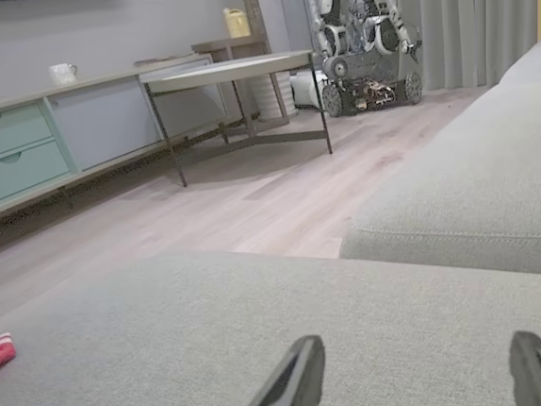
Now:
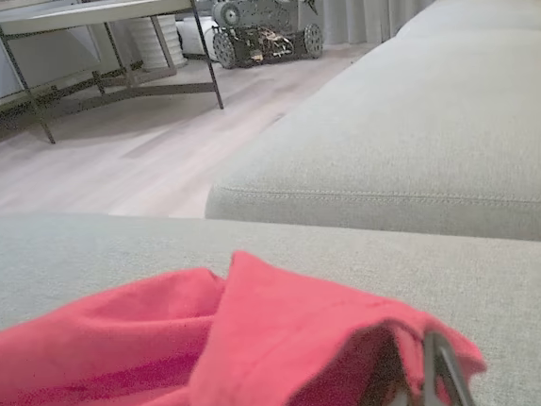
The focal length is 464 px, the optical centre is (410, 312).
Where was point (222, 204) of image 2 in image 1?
[359, 245]
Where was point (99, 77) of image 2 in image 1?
[223, 128]
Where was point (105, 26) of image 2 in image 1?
[232, 83]
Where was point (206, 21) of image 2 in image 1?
[318, 74]
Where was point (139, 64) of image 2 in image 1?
[256, 115]
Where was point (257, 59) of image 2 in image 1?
[361, 107]
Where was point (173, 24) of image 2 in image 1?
[288, 78]
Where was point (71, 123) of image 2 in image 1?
[200, 168]
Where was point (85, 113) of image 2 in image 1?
[211, 160]
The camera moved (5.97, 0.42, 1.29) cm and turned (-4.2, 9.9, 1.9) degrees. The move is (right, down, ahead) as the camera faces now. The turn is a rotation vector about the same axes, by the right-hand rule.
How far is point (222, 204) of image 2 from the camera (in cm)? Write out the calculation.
In image 1: (359, 245)
Lens distortion: small
With the camera's turn undone = (359, 245) rotated by (4.2, -9.9, -1.9) degrees = (271, 210)
Parallax in x = 271 - 222 = 49 px
Pixels from centre = 271 - 410 = -139 px
Depth = (focal length * move right - pixels from centre * move ahead) / parallax = (464 * 5.97 - (-139) * 1.29) / 49 = (2770.08 - (-179.31)) / 49 = 2949.39 / 49 = 60.2 cm
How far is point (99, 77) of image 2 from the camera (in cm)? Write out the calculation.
In image 1: (223, 128)
Lens distortion: too large to triangulate
Depth ~ 245.7 cm
